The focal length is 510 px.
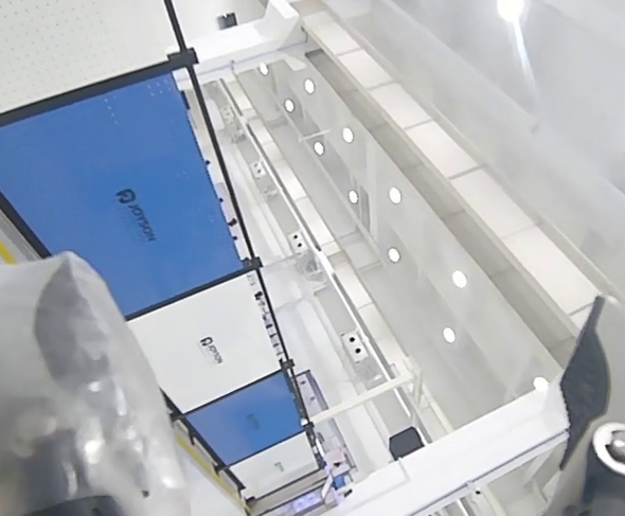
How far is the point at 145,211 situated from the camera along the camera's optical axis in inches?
108.92

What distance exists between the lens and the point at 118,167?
253.6 centimetres

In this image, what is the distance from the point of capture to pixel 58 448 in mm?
74

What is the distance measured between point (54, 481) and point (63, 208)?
2797 mm

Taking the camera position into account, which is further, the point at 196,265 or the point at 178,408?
the point at 178,408

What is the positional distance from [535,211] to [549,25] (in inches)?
82.65

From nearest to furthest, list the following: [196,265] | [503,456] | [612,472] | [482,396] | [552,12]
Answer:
[612,472]
[196,265]
[552,12]
[503,456]
[482,396]

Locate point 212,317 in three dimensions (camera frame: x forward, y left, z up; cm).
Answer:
(355.8, 69.1, -41.6)

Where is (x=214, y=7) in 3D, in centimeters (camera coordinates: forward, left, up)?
(932.4, 177.3, 452.8)

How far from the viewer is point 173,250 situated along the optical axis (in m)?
3.029

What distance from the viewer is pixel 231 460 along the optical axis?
5189 mm

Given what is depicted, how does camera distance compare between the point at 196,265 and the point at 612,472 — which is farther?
the point at 196,265

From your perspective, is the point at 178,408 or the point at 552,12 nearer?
the point at 178,408

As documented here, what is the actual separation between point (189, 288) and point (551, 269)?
4290mm

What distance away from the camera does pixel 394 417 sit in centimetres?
747.1

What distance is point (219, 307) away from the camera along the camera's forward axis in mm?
3513

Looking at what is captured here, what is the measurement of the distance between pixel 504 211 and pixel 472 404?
3081 mm

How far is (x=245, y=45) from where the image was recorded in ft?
27.615

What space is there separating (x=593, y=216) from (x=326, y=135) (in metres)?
4.685

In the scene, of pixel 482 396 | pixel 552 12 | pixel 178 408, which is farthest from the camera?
pixel 482 396

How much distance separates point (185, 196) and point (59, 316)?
2814 millimetres

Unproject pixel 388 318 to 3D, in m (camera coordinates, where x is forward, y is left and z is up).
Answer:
(8.119, -1.234, -0.978)

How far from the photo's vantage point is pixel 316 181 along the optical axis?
8.710m
